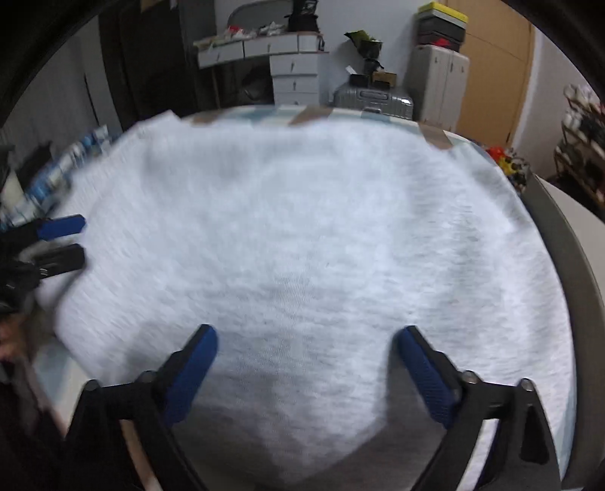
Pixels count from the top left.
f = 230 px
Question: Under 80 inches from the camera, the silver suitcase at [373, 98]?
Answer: Yes

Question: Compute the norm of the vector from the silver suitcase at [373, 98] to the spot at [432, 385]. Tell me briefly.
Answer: 56.1 inches

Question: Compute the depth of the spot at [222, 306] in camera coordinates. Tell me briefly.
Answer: Close to 5.5 inches.

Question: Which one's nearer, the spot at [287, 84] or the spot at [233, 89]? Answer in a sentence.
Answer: The spot at [287, 84] is closer.

